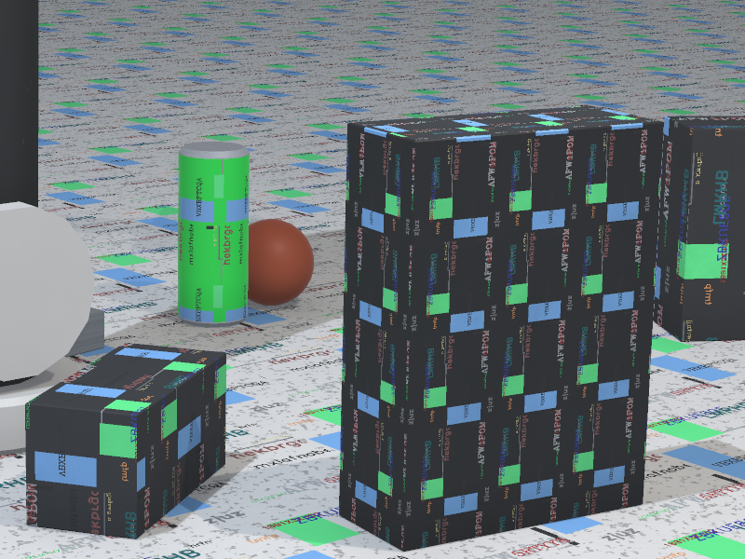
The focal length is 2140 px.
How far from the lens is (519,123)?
1164mm

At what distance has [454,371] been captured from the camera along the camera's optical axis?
3.744ft

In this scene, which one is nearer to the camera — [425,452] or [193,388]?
[425,452]

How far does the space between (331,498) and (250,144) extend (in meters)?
1.239

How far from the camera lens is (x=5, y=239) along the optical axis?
4.185 ft

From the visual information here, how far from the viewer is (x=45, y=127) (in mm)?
2520

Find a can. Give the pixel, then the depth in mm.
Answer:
(212, 233), 1591 mm

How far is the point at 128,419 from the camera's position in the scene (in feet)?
3.747

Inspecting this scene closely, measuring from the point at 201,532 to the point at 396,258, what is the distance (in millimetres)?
189

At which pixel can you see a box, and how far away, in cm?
[125, 440], 114.5 cm

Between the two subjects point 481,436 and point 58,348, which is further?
point 58,348

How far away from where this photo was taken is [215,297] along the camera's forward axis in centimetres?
160.2

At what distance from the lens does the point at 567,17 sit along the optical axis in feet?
12.788

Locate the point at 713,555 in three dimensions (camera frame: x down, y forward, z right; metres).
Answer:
(0.149, 1.154, 0.184)

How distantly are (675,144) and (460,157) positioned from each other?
1.716 feet

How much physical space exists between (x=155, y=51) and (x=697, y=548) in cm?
220.1

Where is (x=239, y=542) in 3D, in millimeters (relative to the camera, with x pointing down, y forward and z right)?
(142, 1156, -72)

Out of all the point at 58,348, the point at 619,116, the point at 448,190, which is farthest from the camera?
the point at 58,348

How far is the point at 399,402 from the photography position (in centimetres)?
113.6
